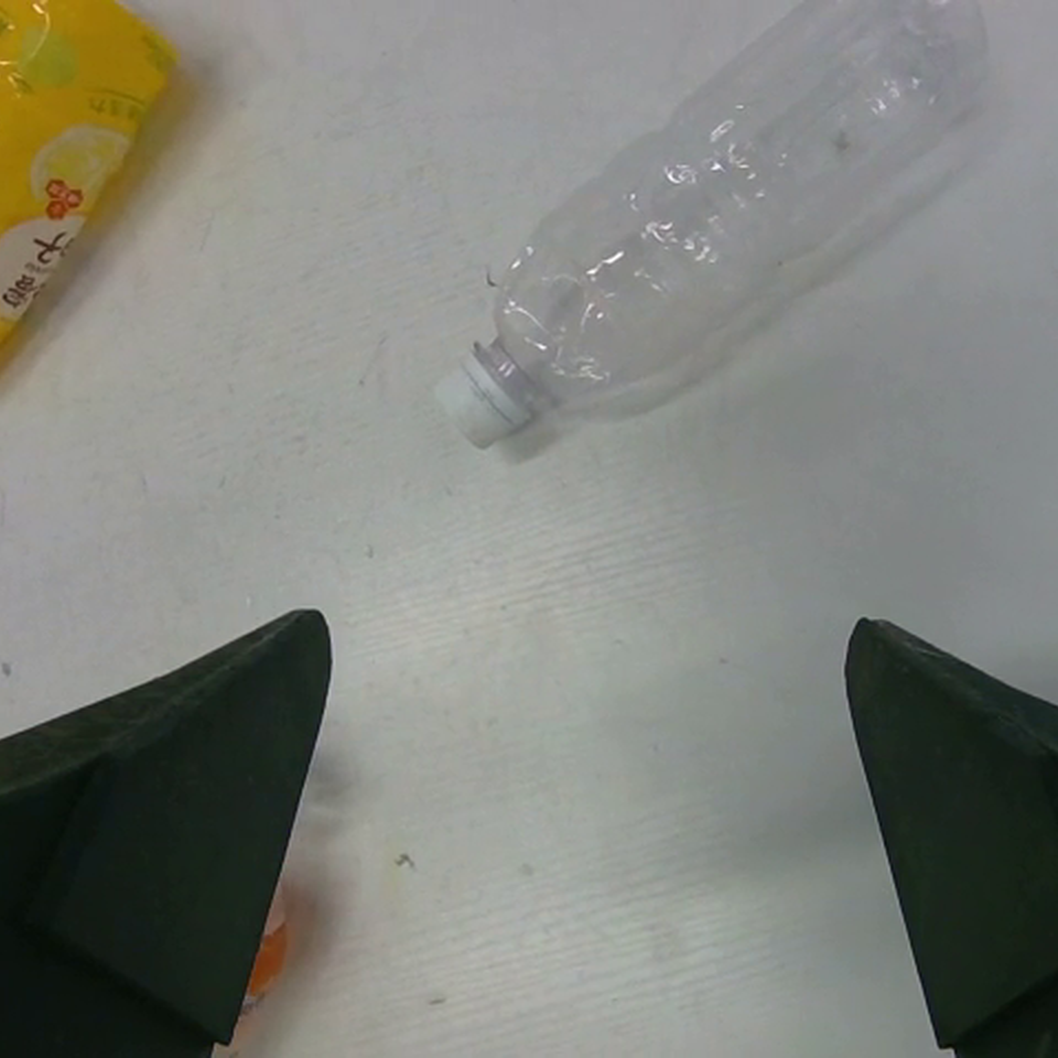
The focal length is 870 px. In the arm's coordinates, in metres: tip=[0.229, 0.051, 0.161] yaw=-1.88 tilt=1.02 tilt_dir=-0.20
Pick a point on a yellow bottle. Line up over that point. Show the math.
Yellow bottle: at (42, 89)
Where the gripper would land: (675, 644)
Error right in the image ≈ -0.228 m
Error up in the image ≈ 0.203 m
Image right, in the arm's axes = (cos(yaw), sin(yaw)) = (cos(-1.88), sin(-1.88)) = (-0.304, -0.953)
Image up, in the arm's axes = (-sin(yaw), cos(yaw)) = (0.953, -0.304)
Move = error right × image right + error up × image up = -0.228 × (-0.304, -0.953) + 0.203 × (0.953, -0.304) = (0.263, 0.156) m
New position = tip + move = (0.229, 0.051) + (0.263, 0.156) = (0.492, 0.207) m
Distance to move = √(0.263² + 0.156²) = 0.306 m
Already lined up (within 0.02 m)? 0.306 ≥ 0.02, so no
